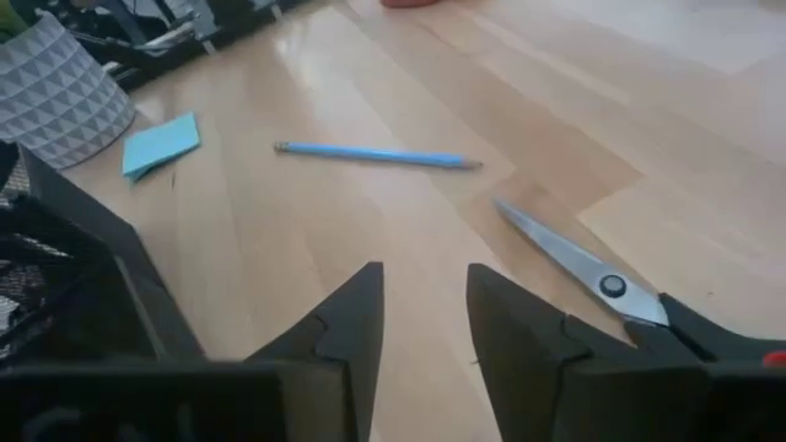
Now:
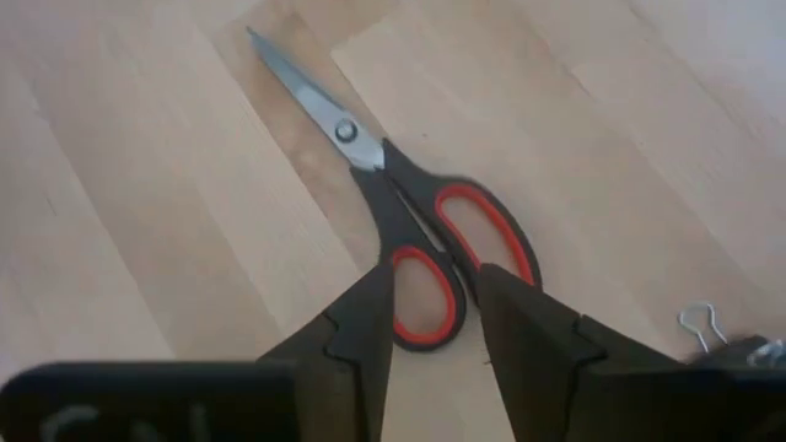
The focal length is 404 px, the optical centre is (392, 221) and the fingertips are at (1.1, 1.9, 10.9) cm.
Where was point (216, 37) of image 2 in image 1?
[460, 205]
